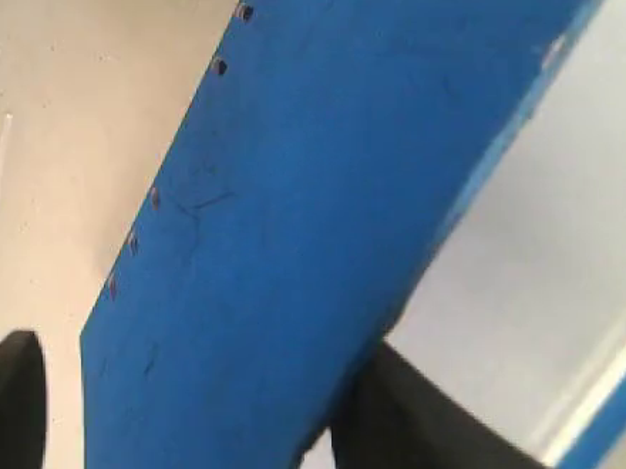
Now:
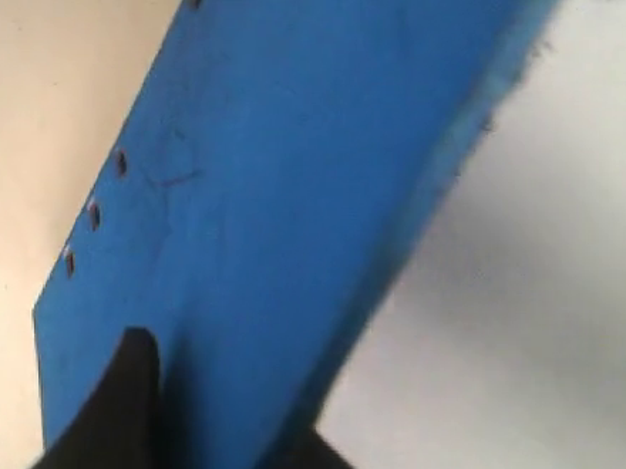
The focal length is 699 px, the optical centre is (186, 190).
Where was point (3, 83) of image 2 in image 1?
[52, 151]
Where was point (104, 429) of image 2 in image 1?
on the gripper
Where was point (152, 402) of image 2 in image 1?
on the gripper
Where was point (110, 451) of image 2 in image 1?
on the gripper
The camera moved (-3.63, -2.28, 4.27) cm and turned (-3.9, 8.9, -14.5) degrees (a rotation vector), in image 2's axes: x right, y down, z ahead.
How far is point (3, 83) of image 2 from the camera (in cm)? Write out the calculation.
Match in image 1: (52, 151)
Lens distortion: small
Corrected for the turn = (52, 151) rotated by (3.9, -8.9, 14.5) degrees = (-44, 53)
Parallax in x = -44 - 3 = -47 px
Pixels from centre = -44 - 186 = -230 px
Depth = (focal length * move right - pixels from centre * move ahead) / parallax = (699 * (-3.63) - (-230) * 4.27) / (-47) = (-2537.37 - (-982.1)) / (-47) = -1555.27 / (-47) = 33.1 cm
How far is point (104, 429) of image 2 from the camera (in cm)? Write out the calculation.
Match in image 1: it moves with the camera, so can't triangulate
Estimated depth ≈ 8.4 cm
